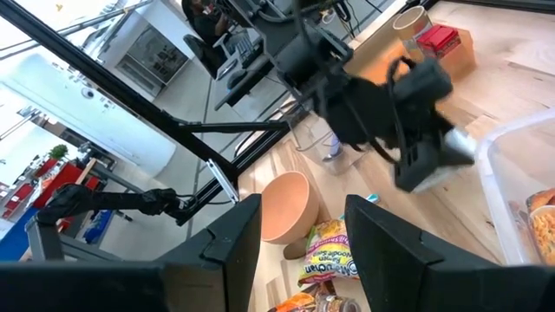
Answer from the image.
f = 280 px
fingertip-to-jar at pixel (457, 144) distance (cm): 33
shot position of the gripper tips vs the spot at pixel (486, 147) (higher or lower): lower
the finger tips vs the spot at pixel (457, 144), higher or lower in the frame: lower
